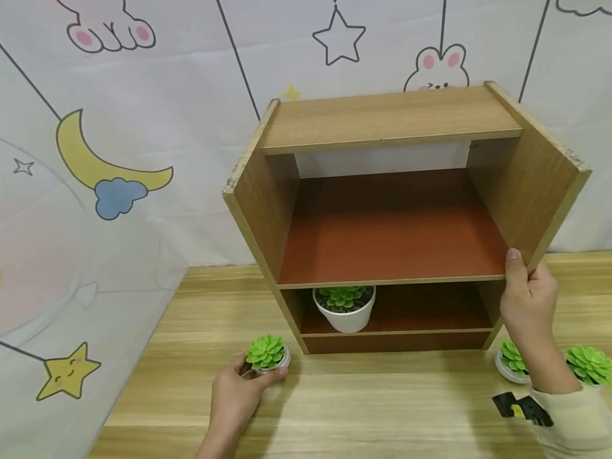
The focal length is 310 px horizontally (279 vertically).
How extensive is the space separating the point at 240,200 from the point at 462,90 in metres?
0.359

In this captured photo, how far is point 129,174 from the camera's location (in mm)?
611

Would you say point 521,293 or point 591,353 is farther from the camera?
point 591,353

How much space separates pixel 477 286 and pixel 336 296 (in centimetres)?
25.4

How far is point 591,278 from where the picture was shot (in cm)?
54.8

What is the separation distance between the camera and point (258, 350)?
50.6 cm

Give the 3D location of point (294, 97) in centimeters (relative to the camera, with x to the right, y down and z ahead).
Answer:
(-1.6, -22.1, 47.7)

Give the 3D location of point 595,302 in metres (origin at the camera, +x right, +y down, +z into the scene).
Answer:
(0.535, 0.150, 0.516)

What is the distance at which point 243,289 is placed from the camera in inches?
28.03

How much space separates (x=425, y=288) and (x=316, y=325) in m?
0.189

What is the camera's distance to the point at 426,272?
378mm

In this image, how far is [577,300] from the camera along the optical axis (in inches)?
20.71

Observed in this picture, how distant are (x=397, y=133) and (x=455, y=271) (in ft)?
0.659

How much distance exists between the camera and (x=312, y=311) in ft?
1.638

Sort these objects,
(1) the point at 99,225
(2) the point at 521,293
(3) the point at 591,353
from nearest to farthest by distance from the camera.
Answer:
(2) the point at 521,293, (3) the point at 591,353, (1) the point at 99,225

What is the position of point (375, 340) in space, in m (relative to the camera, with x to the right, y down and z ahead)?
(0.116, 0.206, 0.510)

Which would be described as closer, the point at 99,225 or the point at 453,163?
the point at 453,163

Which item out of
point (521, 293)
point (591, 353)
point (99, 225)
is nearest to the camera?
point (521, 293)

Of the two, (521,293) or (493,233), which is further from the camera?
(493,233)

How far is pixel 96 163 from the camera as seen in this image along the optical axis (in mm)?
570

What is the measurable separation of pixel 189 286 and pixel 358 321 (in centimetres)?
42.5

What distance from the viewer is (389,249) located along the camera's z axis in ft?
1.358

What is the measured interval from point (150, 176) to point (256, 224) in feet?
1.182
